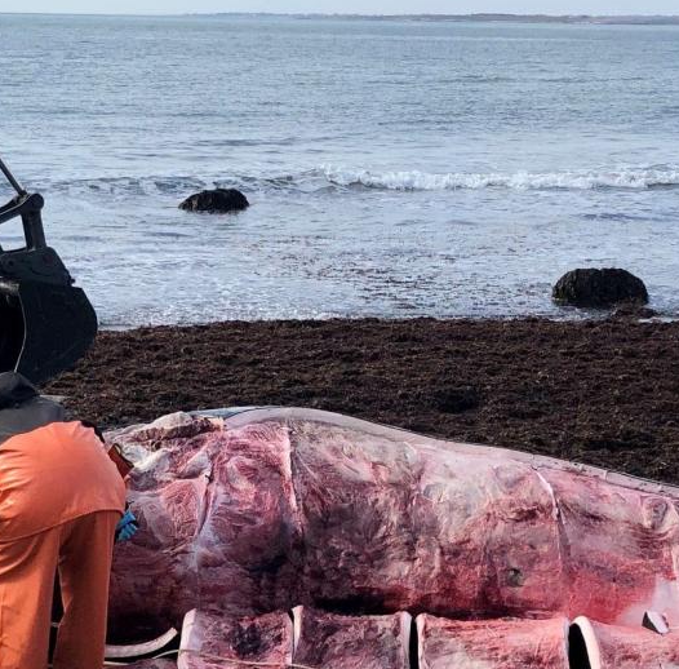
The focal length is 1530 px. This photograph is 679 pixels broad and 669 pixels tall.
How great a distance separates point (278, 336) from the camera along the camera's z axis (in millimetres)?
19117

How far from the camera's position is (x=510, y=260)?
94.9 feet

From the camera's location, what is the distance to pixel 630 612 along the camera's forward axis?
7.80 metres

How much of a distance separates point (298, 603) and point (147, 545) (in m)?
0.84

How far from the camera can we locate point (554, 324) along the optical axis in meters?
20.4

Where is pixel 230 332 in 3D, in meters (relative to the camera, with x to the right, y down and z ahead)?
(-1.39, -0.02, 19.50)

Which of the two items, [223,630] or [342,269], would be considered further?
[342,269]

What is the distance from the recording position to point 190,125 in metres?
57.5

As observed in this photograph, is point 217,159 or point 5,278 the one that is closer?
point 5,278

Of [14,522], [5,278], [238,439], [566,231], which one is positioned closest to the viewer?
[14,522]

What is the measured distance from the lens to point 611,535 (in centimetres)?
798

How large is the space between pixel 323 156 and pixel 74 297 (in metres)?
38.9

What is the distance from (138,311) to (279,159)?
2450 centimetres

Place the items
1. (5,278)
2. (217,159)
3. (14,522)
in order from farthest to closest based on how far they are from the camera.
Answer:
(217,159)
(5,278)
(14,522)

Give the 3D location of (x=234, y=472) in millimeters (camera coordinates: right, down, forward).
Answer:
(-550, 718, 7971)

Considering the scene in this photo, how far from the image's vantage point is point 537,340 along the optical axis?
1897cm

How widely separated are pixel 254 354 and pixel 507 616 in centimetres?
1014

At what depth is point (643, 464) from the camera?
39.9 feet

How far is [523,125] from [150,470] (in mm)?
56821

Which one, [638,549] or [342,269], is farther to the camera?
[342,269]

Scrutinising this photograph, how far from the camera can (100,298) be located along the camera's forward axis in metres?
24.0

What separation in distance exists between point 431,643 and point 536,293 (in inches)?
706

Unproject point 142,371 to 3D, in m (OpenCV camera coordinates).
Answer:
(-2.14, 0.40, 16.63)
